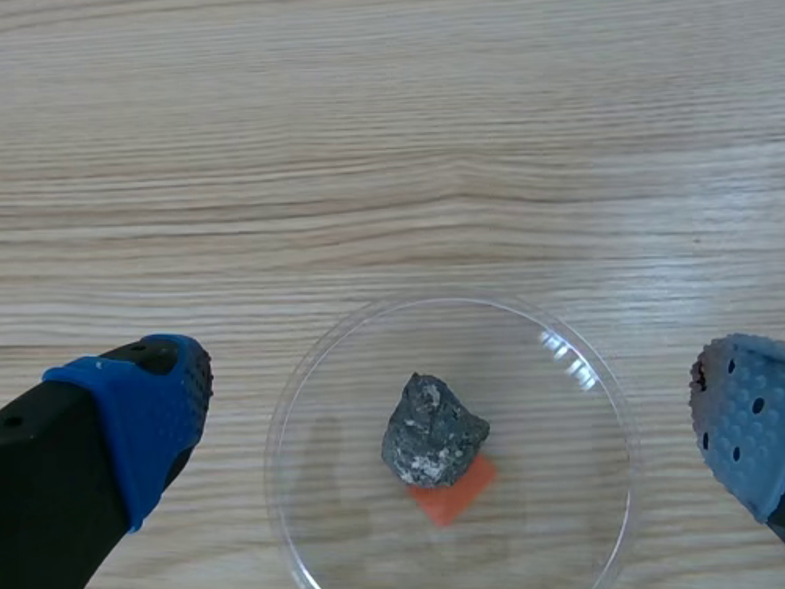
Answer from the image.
Prompt: will need to grip the dark grey mineral, how wide is it
A rough figure will do.
Response: Something like 0.02 metres.

Prompt: Guess how far the petri dish seen at x=493, y=585 is from the lens. A rough figure will do.
Response: Roughly 0.16 metres from the viewpoint.

Prompt: distance from camera to the dark grey mineral? A rough figure will do.
Response: Around 0.16 metres.

